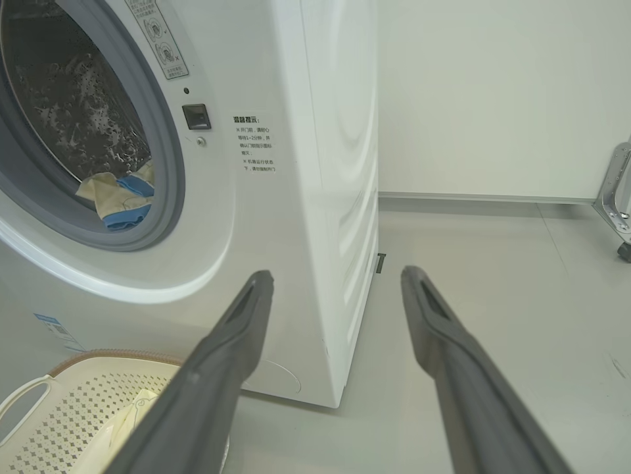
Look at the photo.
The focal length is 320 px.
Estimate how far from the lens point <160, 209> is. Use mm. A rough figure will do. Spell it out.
Three hundred seventy-three millimetres.
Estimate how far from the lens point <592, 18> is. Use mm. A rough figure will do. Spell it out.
Five hundred seventy-nine millimetres.
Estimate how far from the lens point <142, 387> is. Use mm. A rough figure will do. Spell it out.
Five hundred twenty-four millimetres.
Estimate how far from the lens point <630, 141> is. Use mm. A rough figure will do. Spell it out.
Six hundred ninety-four millimetres.
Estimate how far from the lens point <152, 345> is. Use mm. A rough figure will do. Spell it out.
Five hundred thirty-five millimetres.
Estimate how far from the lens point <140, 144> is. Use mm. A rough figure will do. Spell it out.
Five hundred seventy-nine millimetres.
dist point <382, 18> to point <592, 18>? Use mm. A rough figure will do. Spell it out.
Four hundred twenty-four millimetres.
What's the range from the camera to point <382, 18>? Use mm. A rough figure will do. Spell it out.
Six hundred seventy-nine millimetres.
